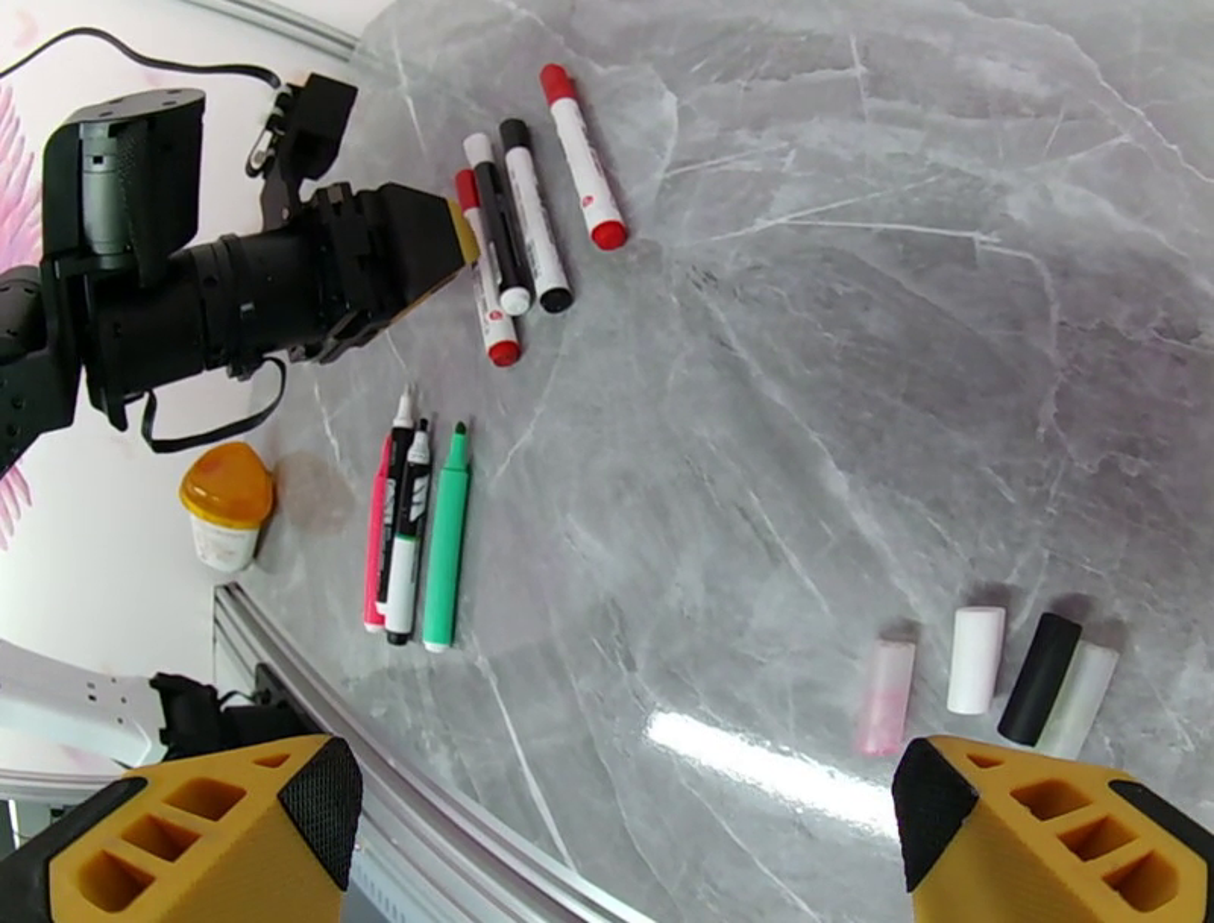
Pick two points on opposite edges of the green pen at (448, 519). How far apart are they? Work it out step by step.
Actual span ≈ 12.2 cm
Edge pixels: (435, 651), (458, 423)
Span in pixels = √((458 - 435)² + (651 - 423)²) = 229 px
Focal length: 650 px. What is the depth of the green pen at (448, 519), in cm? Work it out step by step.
Distance = focal length × actual span / span in pixels = 650 × 12.2 / 229 = 34.6 cm
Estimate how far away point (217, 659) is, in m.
0.667
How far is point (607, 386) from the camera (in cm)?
28.1
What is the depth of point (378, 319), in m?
0.264
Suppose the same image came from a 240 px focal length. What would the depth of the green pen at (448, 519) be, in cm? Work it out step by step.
Distance = focal length × actual span / span in pixels = 240 × 12.2 / 229 = 12.8 cm
